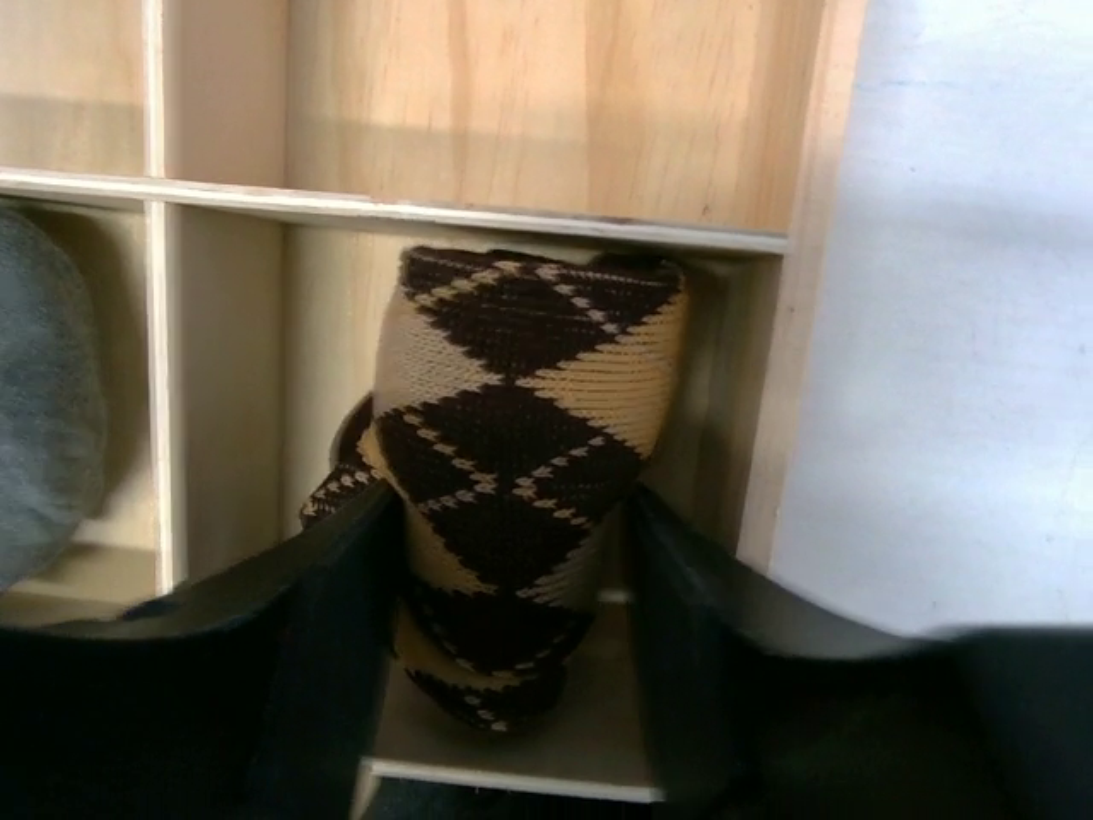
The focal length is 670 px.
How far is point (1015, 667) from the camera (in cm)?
3.3
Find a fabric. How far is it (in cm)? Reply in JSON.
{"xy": [514, 414], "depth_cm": 10.9}
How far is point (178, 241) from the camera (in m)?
0.12
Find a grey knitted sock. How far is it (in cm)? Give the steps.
Position in the image: (52, 392)
Edges: (52, 245), (52, 559)
Apparent span = 559 − 245 = 314 px
Real span ≈ 7.1 cm
Depth = focal length × real span / apparent span = 670 × 7.1 / 314 = 15.1 cm
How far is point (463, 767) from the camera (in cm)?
13.3
